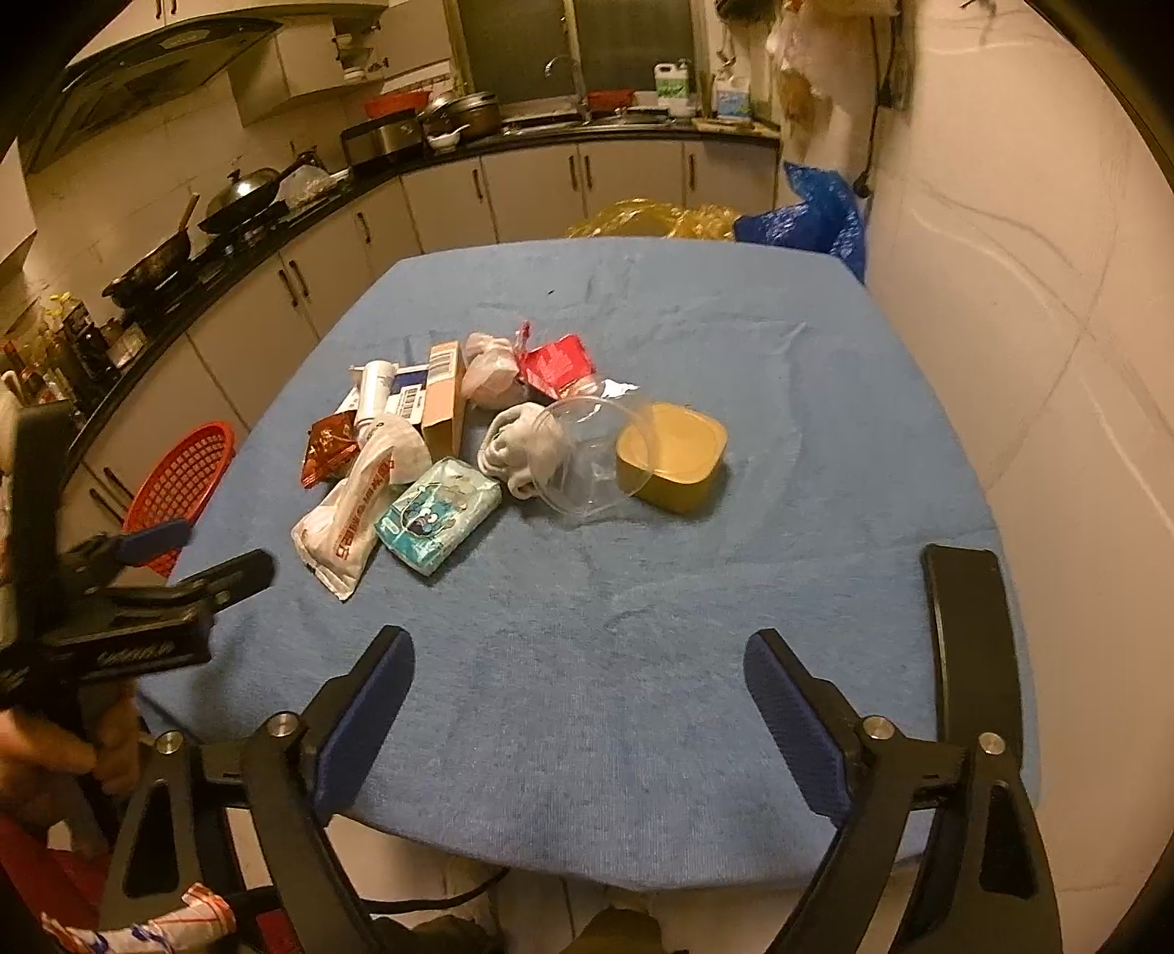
Is the teal packet at pixel (442, 508) too wide for the fingers, given they open to 0.031 m?
A. No B. Yes
B. Yes
Where is the basket at pixel (202, 455) relative to the teal packet at pixel (442, 508) in the image, left or right?
A. left B. right
A. left
How does the teal packet at pixel (442, 508) compare with the basket at pixel (202, 455) in distance from the camera? Choose closer or farther.
A. closer B. farther
A. closer
